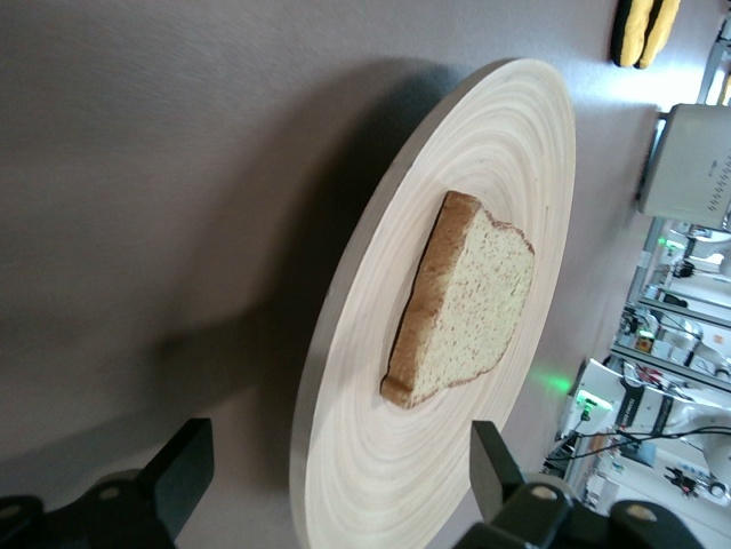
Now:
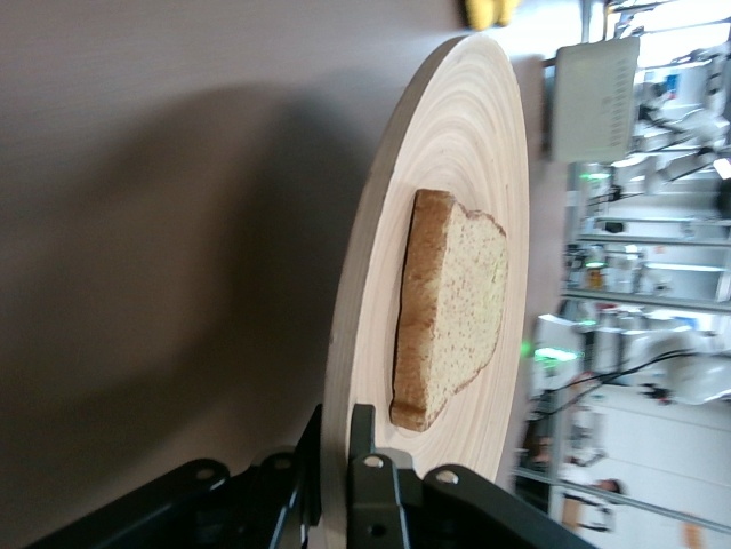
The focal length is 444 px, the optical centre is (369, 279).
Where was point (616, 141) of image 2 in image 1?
[714, 206]
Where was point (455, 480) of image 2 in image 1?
on the gripper
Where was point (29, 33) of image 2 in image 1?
out of view
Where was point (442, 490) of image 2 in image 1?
on the gripper
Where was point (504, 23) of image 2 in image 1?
[642, 65]
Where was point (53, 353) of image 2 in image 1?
[335, 208]
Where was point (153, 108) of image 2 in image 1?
[424, 61]
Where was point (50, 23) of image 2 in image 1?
out of view
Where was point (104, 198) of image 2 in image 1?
[385, 114]
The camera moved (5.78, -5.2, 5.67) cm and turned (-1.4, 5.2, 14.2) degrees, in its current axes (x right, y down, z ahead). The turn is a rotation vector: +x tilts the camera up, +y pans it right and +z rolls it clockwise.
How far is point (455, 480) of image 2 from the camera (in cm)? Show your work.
Same point in image 1: it moves with the camera, so can't triangulate
Estimated depth ≈ 10.8 cm
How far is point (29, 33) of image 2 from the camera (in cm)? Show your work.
Same point in image 1: out of view, so can't triangulate
Estimated depth ≈ 12.4 cm
